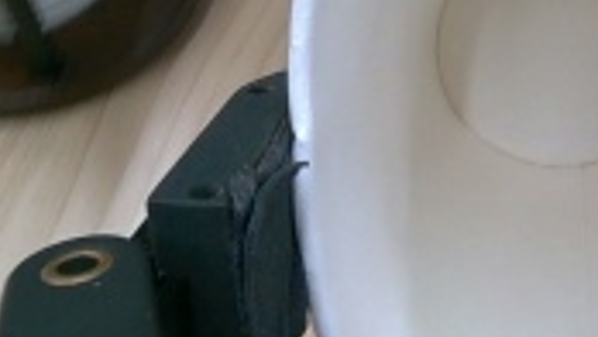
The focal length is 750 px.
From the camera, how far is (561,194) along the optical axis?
4.88 inches

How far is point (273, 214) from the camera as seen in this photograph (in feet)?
0.26

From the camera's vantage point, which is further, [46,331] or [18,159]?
[18,159]

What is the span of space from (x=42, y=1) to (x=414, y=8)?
0.13m

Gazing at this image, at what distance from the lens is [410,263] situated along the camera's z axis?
98 millimetres

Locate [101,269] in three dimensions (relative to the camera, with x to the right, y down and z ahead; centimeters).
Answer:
(-1.7, 0.9, 7.4)

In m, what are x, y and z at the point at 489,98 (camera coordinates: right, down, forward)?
(0.035, -0.013, 0.134)

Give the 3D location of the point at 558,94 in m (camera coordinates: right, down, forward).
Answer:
(0.047, -0.013, 0.128)

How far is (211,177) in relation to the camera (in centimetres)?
7.7

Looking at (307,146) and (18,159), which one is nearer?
(307,146)

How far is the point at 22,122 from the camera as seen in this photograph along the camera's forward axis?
0.22 metres

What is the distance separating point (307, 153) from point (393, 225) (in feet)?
0.07

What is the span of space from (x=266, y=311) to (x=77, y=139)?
0.15 m

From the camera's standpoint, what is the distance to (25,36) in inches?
7.67

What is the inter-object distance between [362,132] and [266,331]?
29mm

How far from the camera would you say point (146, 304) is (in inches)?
2.69

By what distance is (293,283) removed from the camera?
0.284ft

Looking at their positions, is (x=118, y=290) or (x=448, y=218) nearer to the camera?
(x=118, y=290)

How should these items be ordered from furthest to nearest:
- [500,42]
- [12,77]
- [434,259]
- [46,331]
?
[12,77] → [500,42] → [434,259] → [46,331]

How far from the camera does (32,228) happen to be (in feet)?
0.69

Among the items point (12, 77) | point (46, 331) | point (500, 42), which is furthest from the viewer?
point (12, 77)

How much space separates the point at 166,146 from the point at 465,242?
12.8 cm
